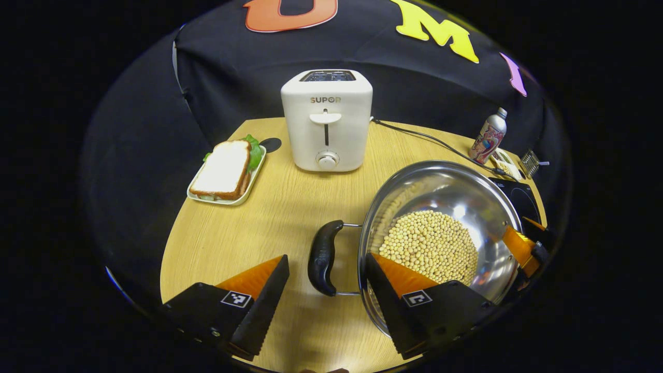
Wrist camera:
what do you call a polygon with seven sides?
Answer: a heptagon
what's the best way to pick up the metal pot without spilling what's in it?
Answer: grip the handles and keep it level
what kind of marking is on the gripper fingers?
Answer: black and white square tags
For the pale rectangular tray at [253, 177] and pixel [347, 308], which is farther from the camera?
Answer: the pale rectangular tray at [253, 177]
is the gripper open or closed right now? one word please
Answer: open
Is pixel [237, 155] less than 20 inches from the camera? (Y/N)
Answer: Y
